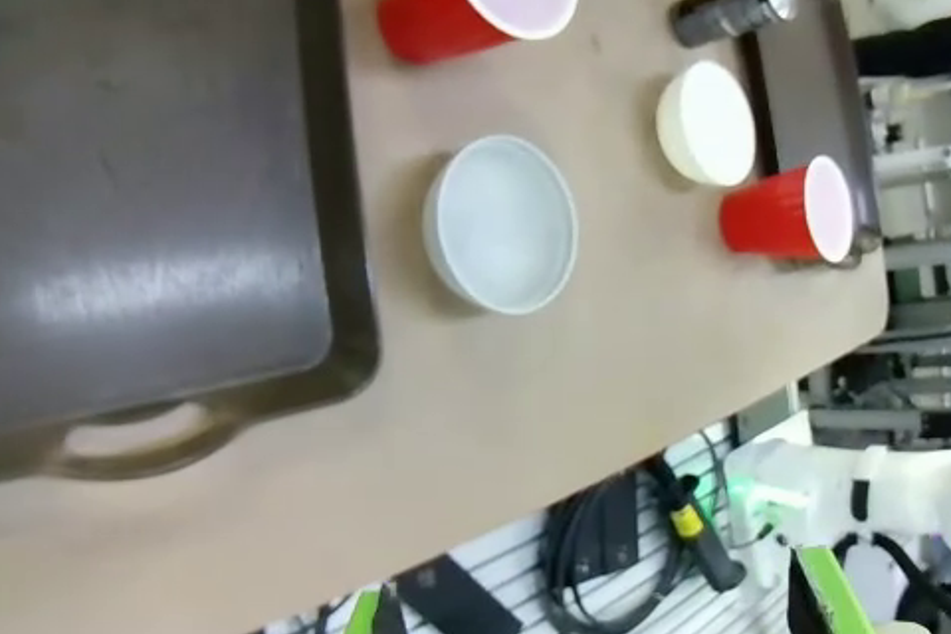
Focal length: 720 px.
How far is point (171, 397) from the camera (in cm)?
35.8
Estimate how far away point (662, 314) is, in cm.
67.7
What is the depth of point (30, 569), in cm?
28.5
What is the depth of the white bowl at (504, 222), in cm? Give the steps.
Actual size ~ 12.2 cm
Edges: (500, 135), (500, 312)
Apparent size = 312 - 135 = 177 px
Depth = focal length * actual size / apparent size = 720 * 12.2 / 177 = 49.6 cm
